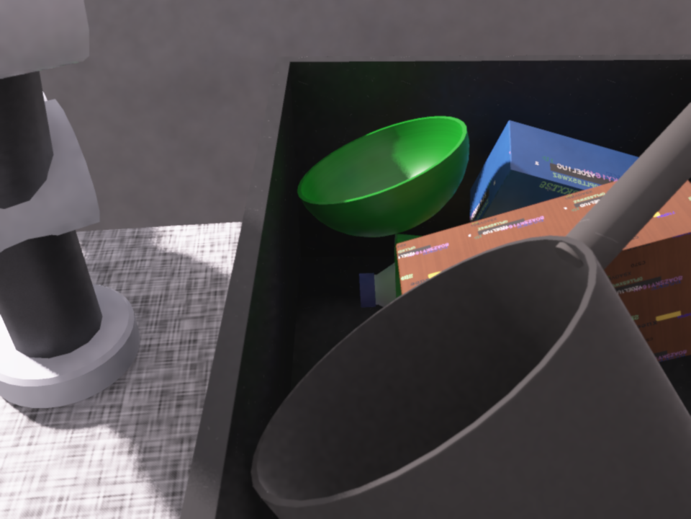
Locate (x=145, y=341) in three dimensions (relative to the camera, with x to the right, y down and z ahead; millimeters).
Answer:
(-187, 77, 611)

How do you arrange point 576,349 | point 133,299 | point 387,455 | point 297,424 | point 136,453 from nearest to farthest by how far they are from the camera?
point 576,349, point 297,424, point 387,455, point 136,453, point 133,299

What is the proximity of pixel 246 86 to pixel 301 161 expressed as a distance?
41.0cm

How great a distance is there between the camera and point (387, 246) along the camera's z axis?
700mm

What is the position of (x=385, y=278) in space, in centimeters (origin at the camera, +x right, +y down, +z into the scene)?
(3.5, 1.7, 56.4)

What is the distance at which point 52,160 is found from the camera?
45.6 centimetres

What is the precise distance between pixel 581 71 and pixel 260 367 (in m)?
0.409

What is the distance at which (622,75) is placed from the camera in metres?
0.585

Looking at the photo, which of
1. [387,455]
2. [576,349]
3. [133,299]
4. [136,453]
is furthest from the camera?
[133,299]

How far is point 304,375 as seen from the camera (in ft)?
1.880

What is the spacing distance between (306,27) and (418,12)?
0.166 meters

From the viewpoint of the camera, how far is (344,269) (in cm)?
69.0

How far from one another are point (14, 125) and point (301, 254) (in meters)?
0.367

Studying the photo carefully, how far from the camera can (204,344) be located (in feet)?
1.991

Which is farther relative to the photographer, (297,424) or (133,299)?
(133,299)

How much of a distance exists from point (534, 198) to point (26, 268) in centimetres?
40.2

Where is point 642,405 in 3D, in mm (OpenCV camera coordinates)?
(103, 50, 225)

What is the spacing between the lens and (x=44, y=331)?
1.736 ft

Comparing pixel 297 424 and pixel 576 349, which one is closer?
pixel 576 349

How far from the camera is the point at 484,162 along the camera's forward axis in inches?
25.12

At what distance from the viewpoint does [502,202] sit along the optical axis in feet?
1.778

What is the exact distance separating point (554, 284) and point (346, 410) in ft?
0.418
